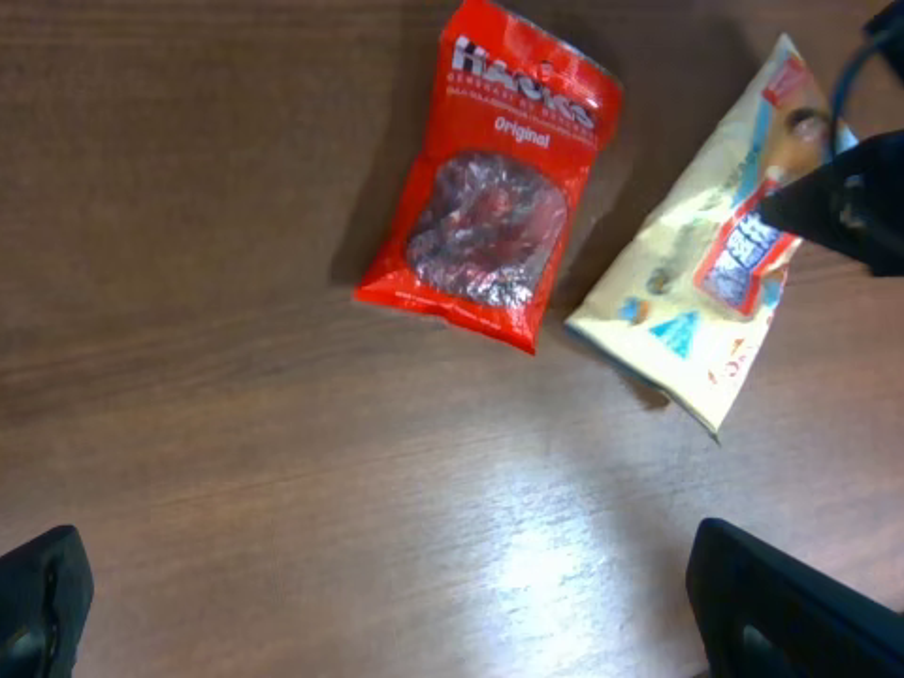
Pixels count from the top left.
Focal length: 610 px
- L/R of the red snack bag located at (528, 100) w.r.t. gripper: right
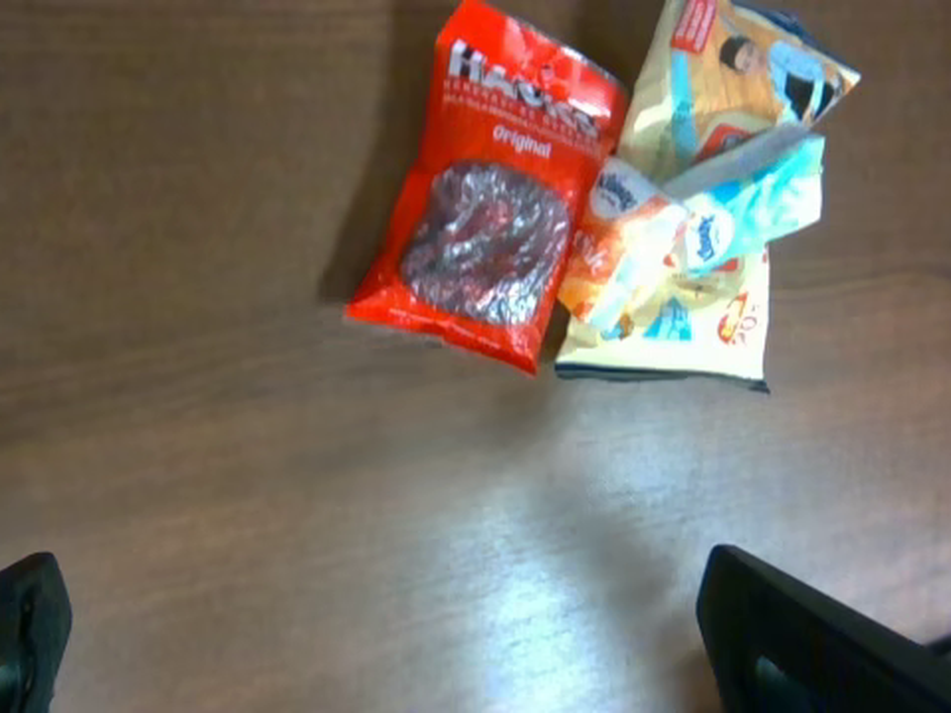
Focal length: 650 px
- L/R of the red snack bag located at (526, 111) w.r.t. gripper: right
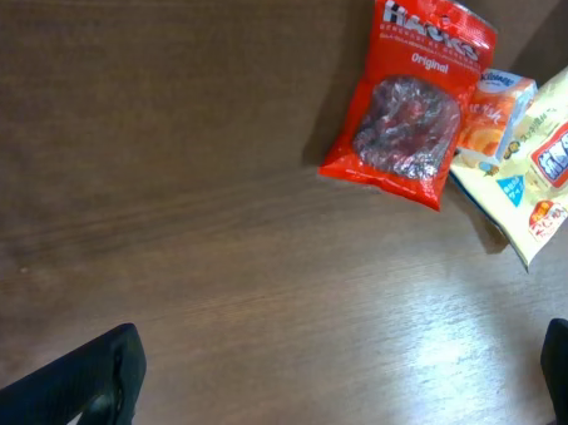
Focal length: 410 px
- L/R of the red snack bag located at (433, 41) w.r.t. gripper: right
